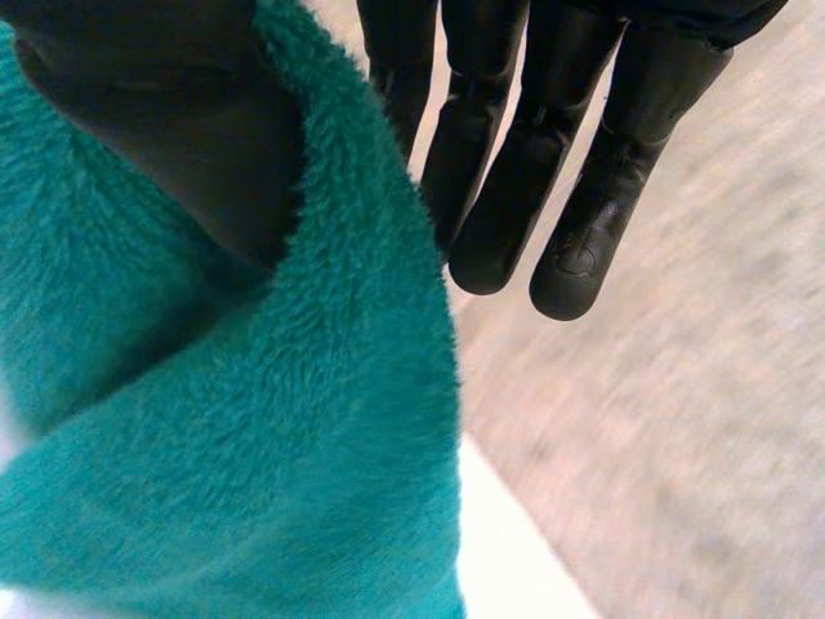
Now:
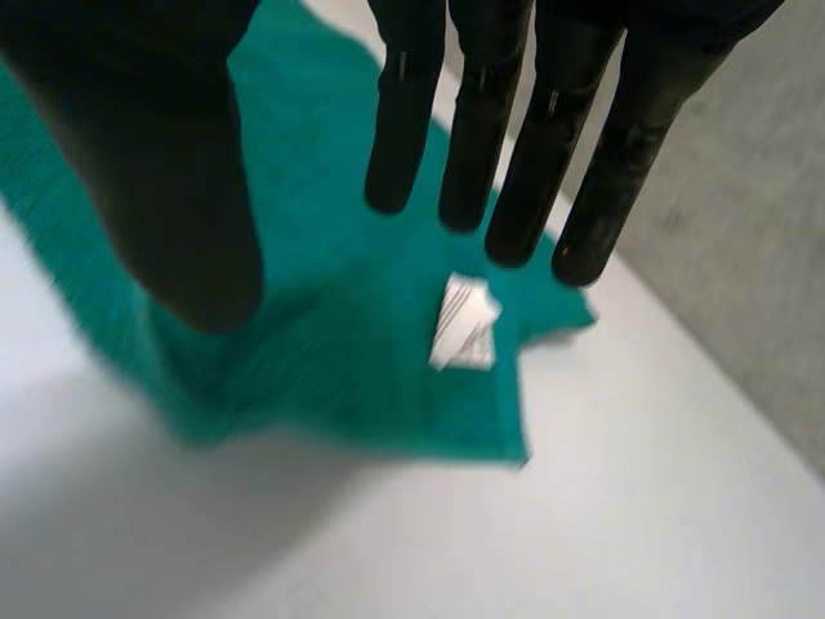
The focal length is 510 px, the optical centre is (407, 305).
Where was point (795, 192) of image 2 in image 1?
[631, 456]
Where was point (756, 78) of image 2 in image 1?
[589, 351]
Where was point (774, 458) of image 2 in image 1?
out of view
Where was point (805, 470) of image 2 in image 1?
out of view
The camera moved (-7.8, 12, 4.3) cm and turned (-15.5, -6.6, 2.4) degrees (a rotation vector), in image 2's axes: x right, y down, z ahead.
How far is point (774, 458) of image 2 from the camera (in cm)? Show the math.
Same point in image 1: out of view, so can't triangulate
Depth by eye ≈ 51.9 cm
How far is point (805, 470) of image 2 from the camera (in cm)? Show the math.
Same point in image 1: out of view, so can't triangulate
Depth by eye ≈ 54.5 cm
